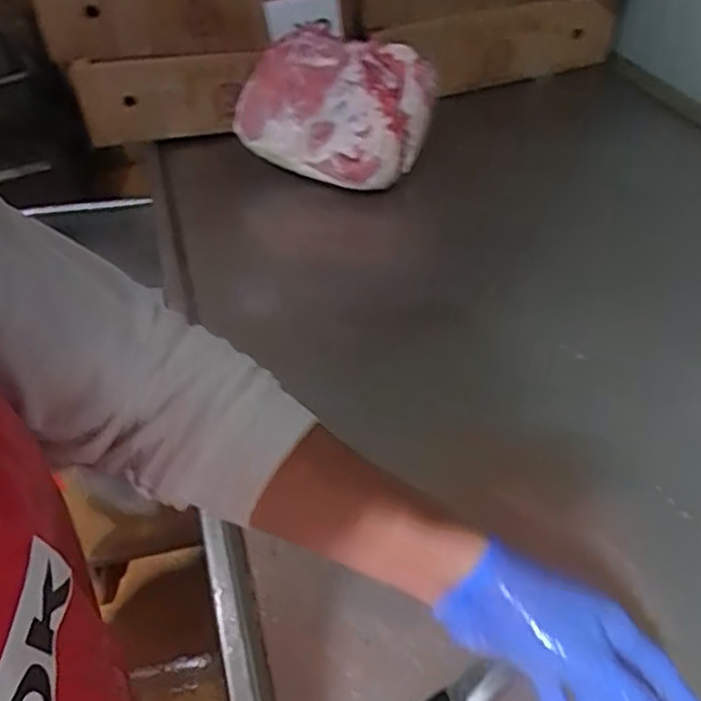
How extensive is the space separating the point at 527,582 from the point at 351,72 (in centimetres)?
101.4

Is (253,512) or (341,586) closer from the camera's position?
(253,512)

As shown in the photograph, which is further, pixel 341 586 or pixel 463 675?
pixel 341 586

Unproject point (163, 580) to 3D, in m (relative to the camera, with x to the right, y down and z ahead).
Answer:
(-0.447, 0.550, 1.625)

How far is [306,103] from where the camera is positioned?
46.10 inches

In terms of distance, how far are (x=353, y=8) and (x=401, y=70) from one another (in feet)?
0.833

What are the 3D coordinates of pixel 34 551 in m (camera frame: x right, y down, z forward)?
(-0.125, 0.080, 0.270)

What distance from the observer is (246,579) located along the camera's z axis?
70.6cm

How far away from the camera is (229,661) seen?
641mm

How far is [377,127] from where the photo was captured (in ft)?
3.866

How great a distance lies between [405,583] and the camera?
1.356 ft

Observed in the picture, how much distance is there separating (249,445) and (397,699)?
342 mm

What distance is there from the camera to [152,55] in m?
1.251

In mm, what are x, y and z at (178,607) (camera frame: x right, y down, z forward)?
(-411, 613, 1626)

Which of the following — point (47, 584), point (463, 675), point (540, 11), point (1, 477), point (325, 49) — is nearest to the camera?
point (1, 477)

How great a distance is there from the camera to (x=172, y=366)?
1.335 feet

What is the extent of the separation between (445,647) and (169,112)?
1.391m

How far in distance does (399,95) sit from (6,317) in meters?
1.004

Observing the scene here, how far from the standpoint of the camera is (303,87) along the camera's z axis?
1178 mm

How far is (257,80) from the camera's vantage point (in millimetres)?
1278

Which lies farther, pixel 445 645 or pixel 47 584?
pixel 445 645

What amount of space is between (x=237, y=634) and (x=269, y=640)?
38mm

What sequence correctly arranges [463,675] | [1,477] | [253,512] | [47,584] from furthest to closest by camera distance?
[463,675]
[253,512]
[47,584]
[1,477]
